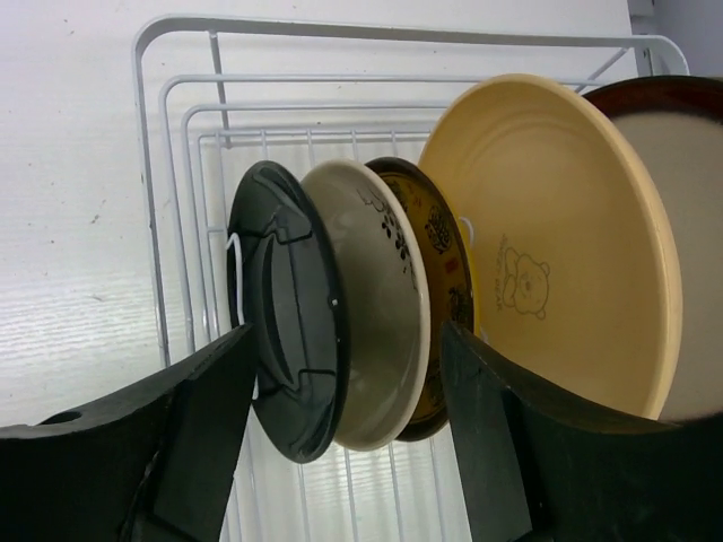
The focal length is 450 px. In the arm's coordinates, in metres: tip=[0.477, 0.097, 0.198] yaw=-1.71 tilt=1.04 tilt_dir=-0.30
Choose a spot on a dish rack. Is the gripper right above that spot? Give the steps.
Dish rack: at (297, 95)
Going straight down, the gripper lands at: (333, 333)
Gap right in the image ≈ -0.002 m
Gap up in the image ≈ 0.176 m
Image right, in the arm's axes = (cos(yaw), sin(yaw)) = (cos(-1.71), sin(-1.71)) = (-0.139, -0.990)
Image up, in the arm's axes = (-sin(yaw), cos(yaw)) = (0.990, -0.139)
Move = gap right × image right + gap up × image up = -0.002 × (-0.139, -0.990) + 0.176 × (0.990, -0.139) = (0.175, -0.022) m
Goal = tip + move = (0.477, 0.097) + (0.175, -0.022) = (0.652, 0.075) m
Distance to move = √(0.175² + (-0.022)²) = 0.176 m
Lined up (within 0.02 m)? 0.176 ≥ 0.02, so no
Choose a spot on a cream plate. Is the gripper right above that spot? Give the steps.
Cream plate: at (377, 253)
Going straight down, the gripper lands at: (333, 333)
Gap right in the image ≈ 0.026 m
Gap up in the image ≈ 0.037 m
Image right, in the arm's axes = (cos(yaw), sin(yaw)) = (cos(-1.71), sin(-1.71)) = (-0.139, -0.990)
Image up, in the arm's axes = (-sin(yaw), cos(yaw)) = (0.990, -0.139)
Move = gap right × image right + gap up × image up = 0.026 × (-0.139, -0.990) + 0.037 × (0.990, -0.139) = (0.033, -0.031) m
Goal = tip + move = (0.477, 0.097) + (0.033, -0.031) = (0.510, 0.066) m
Distance to move = √(0.033² + (-0.031)²) = 0.045 m
Lined up (within 0.02 m)? 0.045 ≥ 0.02, so no
